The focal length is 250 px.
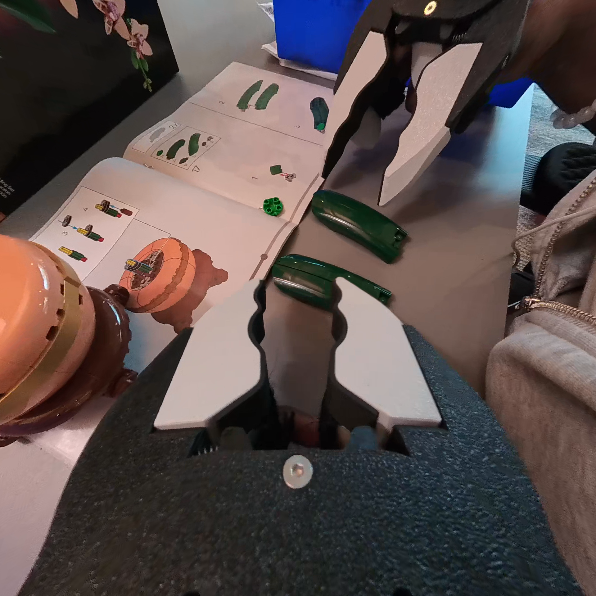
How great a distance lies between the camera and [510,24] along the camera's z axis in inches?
5.07

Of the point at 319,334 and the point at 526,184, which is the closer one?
the point at 319,334

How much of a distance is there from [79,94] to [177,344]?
0.864 feet

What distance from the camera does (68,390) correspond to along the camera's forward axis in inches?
4.79

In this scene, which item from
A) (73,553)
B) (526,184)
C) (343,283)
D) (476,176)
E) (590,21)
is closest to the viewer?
(73,553)

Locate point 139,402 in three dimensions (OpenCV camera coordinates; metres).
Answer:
(-0.043, 0.028, 0.067)

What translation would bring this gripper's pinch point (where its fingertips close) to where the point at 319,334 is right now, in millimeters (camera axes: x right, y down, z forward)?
(14, 33, 21)

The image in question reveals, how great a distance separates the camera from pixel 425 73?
152 mm

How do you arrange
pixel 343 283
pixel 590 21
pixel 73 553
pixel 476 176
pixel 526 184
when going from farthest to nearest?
pixel 526 184 → pixel 476 176 → pixel 590 21 → pixel 343 283 → pixel 73 553

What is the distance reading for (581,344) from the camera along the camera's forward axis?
0.112 metres

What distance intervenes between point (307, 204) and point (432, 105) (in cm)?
10.1

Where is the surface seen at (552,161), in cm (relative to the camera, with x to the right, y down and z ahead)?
(30.3, -16.2, 29.7)

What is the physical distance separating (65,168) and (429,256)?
0.318m

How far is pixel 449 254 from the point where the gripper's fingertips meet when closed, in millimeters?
130

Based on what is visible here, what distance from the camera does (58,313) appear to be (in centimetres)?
9.9

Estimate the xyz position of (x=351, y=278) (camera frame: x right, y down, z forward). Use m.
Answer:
(0.036, -0.013, 0.169)

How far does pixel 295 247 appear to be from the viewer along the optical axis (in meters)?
0.194

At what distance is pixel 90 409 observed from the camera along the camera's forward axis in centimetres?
14.1

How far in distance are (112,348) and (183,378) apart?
8.7 cm

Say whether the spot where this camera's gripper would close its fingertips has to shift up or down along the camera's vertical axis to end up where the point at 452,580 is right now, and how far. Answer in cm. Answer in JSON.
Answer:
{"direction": "down", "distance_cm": 5.1}

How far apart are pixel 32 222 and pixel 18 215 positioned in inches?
0.60

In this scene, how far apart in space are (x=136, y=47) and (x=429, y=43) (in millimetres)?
259

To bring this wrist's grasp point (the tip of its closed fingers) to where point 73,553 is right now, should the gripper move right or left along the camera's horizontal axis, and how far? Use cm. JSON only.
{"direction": "left", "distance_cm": 3.9}

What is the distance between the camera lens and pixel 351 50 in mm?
178

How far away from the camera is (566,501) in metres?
0.105

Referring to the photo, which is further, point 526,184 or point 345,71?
point 526,184

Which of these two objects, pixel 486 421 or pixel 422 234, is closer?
pixel 486 421
